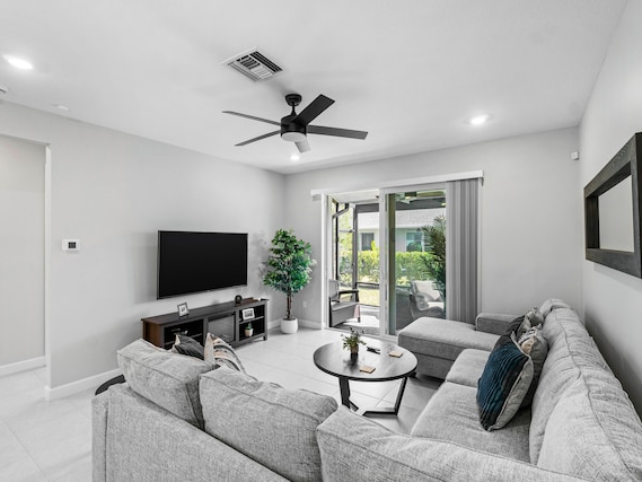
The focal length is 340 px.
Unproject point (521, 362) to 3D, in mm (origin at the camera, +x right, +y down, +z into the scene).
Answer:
(1032, 628, 1769)

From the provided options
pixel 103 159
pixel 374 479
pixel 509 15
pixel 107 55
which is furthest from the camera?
pixel 103 159

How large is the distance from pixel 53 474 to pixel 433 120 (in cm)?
410

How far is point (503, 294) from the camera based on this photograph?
3974mm

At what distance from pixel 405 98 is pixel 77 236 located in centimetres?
336

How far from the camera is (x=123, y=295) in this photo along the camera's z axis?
12.0ft

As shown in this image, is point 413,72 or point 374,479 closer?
point 374,479

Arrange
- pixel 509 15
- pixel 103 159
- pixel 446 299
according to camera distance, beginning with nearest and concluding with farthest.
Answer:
1. pixel 509 15
2. pixel 103 159
3. pixel 446 299

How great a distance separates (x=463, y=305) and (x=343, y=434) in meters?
3.65

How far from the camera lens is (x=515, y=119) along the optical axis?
11.1ft

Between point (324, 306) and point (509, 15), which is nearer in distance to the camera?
point (509, 15)

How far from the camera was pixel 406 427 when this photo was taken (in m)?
2.67

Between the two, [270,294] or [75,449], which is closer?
[75,449]

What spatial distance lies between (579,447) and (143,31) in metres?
2.70

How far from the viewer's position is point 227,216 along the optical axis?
4.88m

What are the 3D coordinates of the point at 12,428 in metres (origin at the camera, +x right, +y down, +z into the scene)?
(-2.39, 1.45, 2.55)

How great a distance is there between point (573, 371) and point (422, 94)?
7.40ft

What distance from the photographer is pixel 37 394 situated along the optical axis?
3.13 m

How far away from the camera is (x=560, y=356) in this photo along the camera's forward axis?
68.5 inches

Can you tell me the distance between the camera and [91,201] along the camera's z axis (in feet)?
11.1

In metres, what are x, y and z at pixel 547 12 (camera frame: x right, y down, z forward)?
(1.21, -1.22, 1.85)

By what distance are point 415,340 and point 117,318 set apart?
3.17 meters

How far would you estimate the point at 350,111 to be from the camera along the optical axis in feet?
10.4
